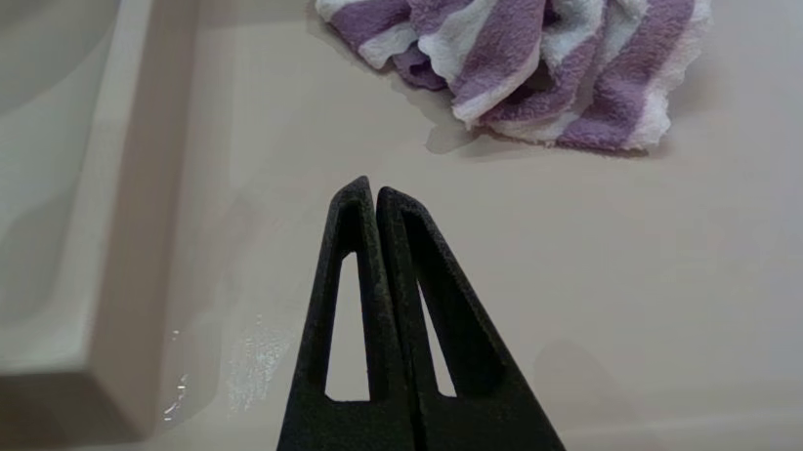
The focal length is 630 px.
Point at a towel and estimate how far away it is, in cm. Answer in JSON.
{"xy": [527, 22], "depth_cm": 23.8}
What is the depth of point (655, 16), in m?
0.249
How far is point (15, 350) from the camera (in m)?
0.184
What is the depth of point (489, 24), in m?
0.241
